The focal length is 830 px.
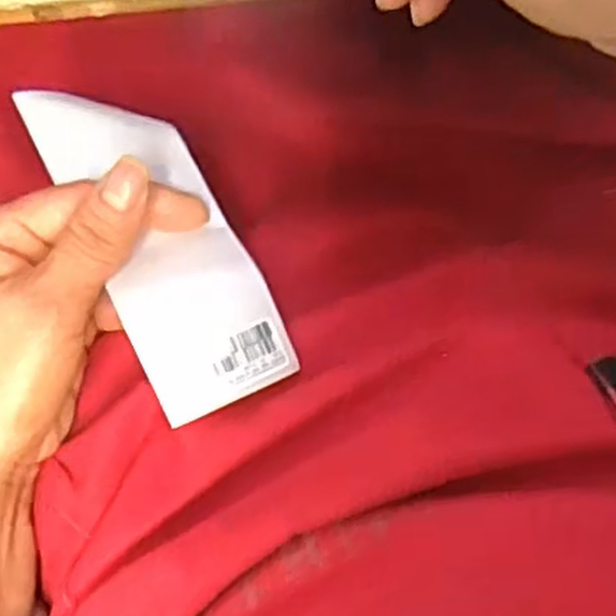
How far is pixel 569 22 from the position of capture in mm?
241

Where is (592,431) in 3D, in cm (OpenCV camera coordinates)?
(8.7, 3.8, 25.3)

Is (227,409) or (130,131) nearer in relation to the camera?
(227,409)

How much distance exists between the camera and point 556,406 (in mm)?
261

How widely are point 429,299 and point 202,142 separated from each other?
165mm

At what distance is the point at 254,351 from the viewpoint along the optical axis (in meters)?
0.299

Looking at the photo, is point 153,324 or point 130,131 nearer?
point 153,324

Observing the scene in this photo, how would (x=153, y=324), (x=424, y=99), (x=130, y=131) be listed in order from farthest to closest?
(x=424, y=99)
(x=130, y=131)
(x=153, y=324)

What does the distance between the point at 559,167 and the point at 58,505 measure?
0.833 ft

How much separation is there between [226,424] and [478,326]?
95 millimetres

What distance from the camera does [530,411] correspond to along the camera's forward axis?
0.261 metres

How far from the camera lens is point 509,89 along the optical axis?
0.395 m

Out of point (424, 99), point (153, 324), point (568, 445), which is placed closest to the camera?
point (568, 445)

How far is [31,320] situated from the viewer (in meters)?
0.274

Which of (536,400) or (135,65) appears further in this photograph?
(135,65)

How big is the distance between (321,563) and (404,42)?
27.5cm

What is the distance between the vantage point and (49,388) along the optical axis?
0.924ft

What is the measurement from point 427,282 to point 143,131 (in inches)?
4.97

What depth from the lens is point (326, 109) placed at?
42.4 cm

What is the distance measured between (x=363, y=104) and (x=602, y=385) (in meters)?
0.212

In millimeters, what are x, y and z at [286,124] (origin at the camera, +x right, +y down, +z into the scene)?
(-11, -91, 424)

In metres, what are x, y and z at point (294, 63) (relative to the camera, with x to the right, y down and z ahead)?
(-0.007, -0.123, 0.432)

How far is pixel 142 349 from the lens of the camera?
0.294 m
